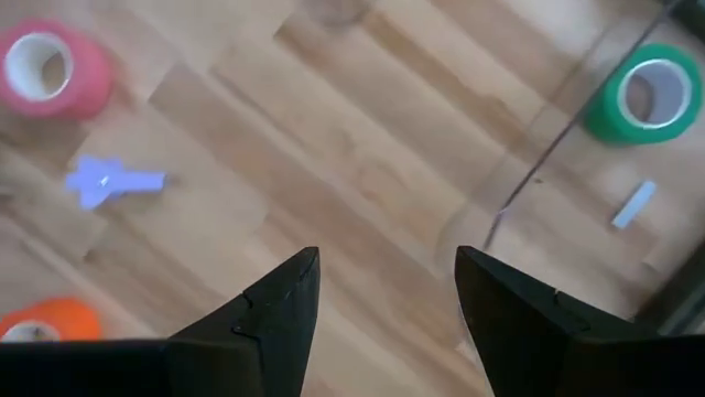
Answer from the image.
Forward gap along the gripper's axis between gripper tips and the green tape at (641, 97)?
6.3 in
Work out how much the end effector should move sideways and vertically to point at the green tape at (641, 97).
right: 7.4 in, up: 1.4 in
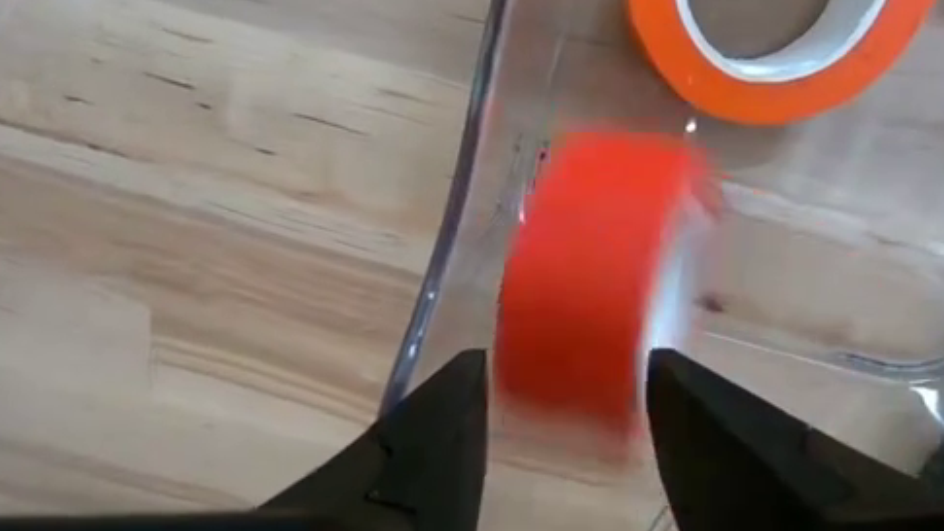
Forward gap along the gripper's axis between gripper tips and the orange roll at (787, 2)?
2.8 in
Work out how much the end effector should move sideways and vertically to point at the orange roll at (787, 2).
right: 2.2 in, up: 2.4 in
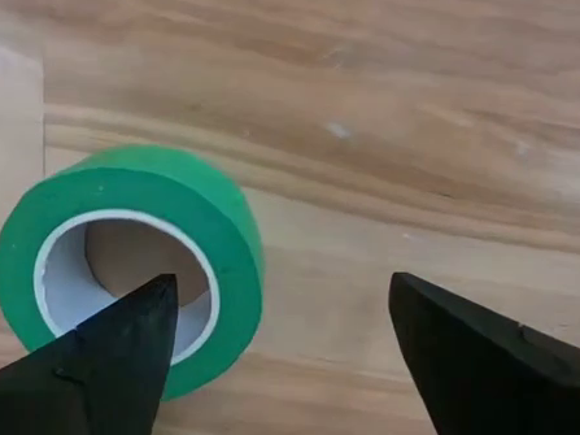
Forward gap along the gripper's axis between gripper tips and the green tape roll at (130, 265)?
0.7 in
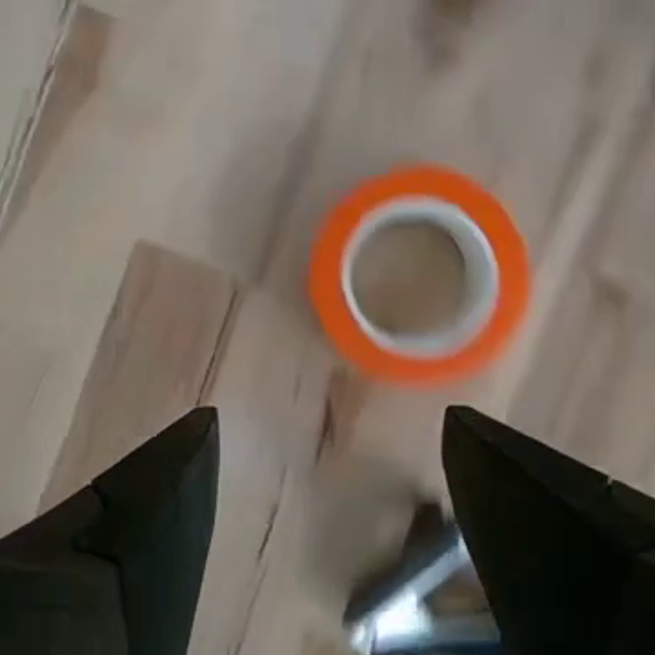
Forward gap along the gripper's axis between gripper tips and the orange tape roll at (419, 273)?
3.5 in
